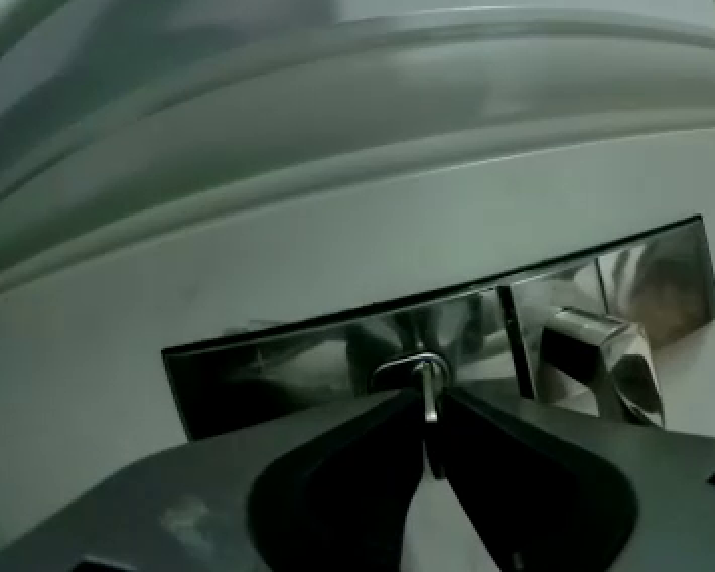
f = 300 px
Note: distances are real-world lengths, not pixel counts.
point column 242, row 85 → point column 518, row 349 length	8.4 inches.
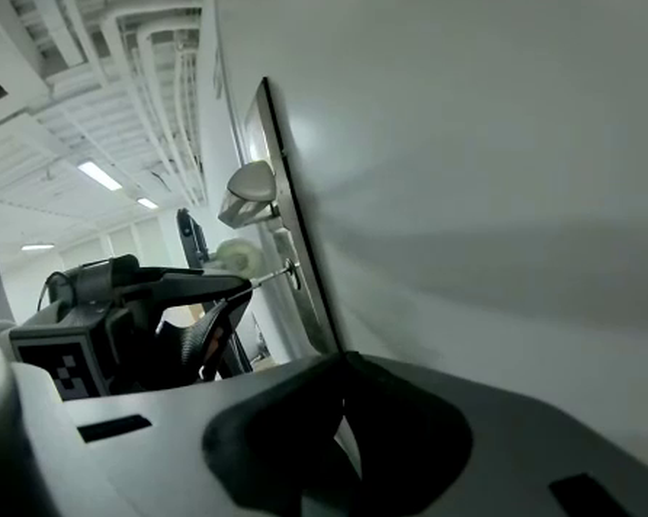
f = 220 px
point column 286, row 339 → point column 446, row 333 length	28.4 inches.
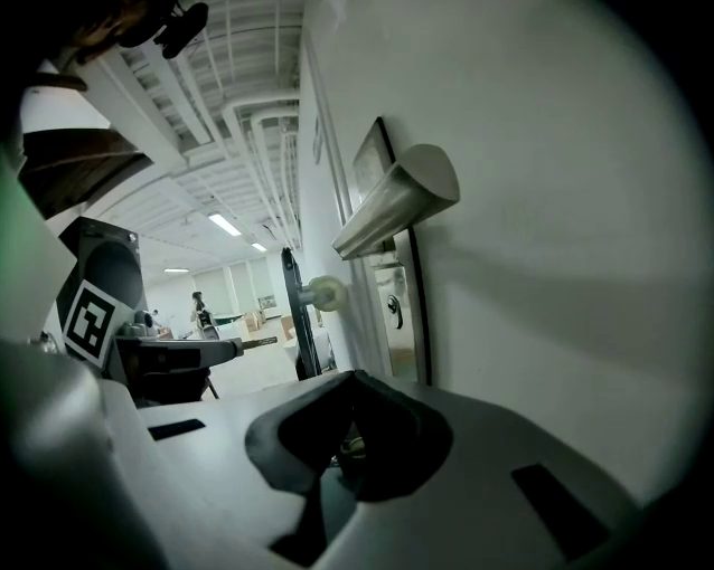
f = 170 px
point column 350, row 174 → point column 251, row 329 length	209.4 inches.
